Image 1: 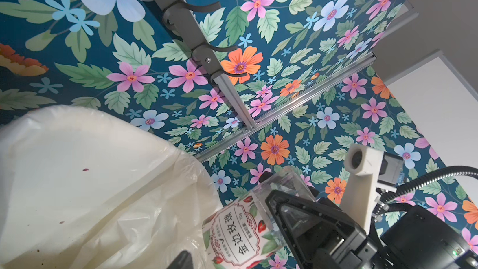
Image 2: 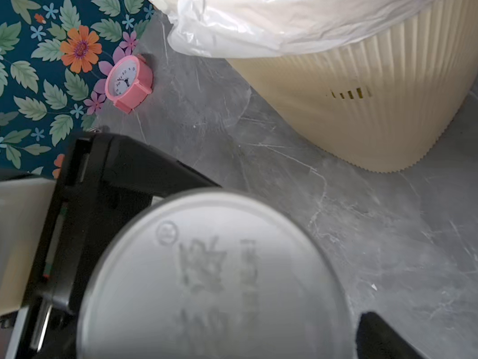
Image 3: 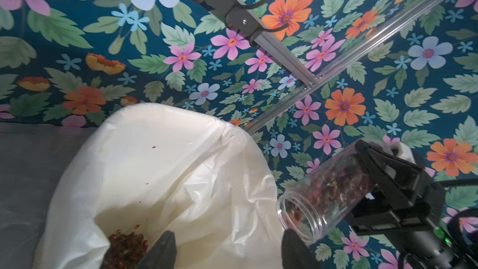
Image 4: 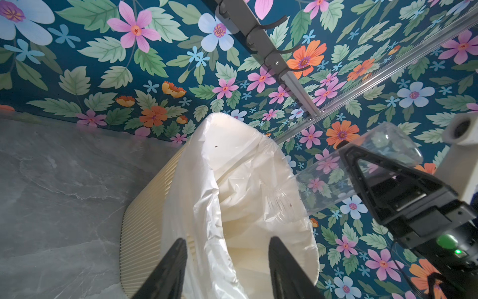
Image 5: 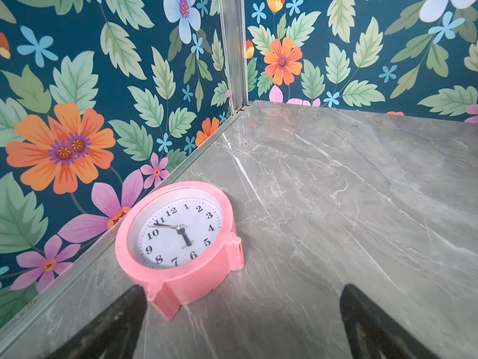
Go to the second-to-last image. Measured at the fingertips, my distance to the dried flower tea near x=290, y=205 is 27.4 centimetres.
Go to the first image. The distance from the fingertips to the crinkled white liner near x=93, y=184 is 21.2 centimetres.
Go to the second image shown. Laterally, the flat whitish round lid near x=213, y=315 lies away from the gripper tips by 0.2 centimetres to the left.
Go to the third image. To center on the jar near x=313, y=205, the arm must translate right.
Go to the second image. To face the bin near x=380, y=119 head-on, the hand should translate 12.0 centimetres to the right and 1.1 centimetres up.
